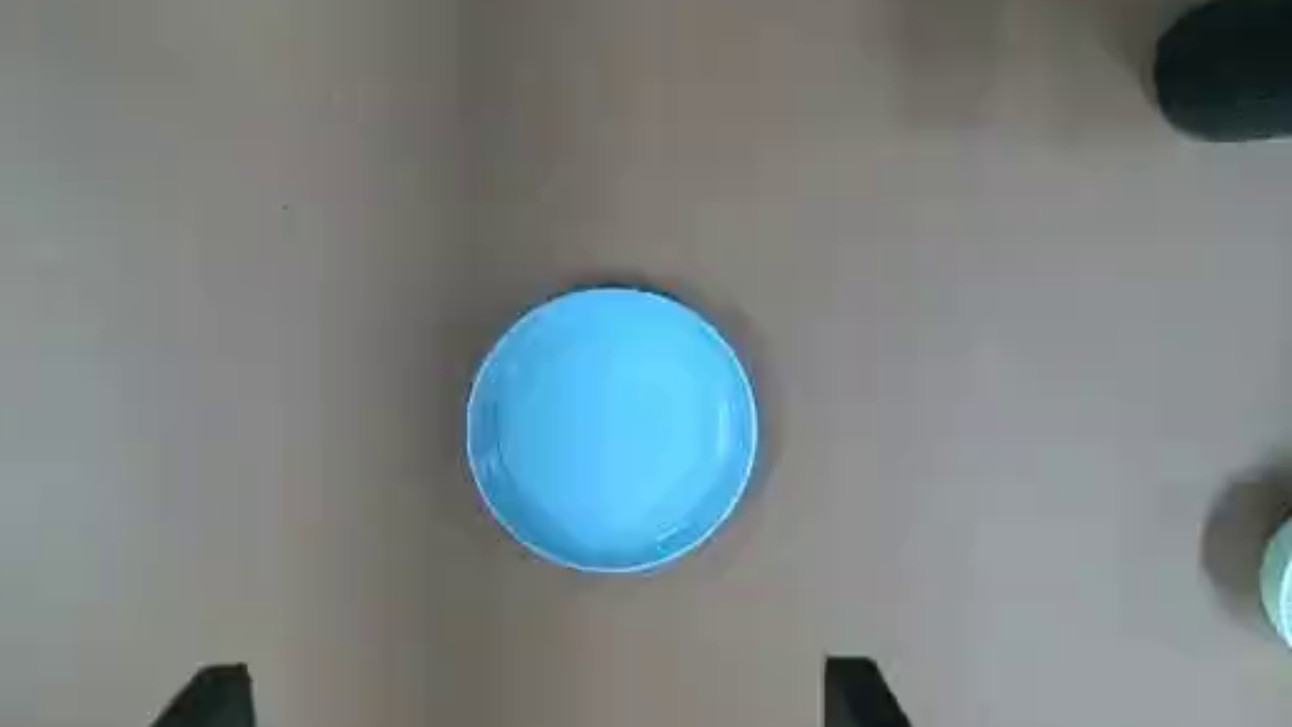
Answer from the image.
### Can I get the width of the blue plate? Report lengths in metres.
0.200m

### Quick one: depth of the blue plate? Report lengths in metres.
0.686m

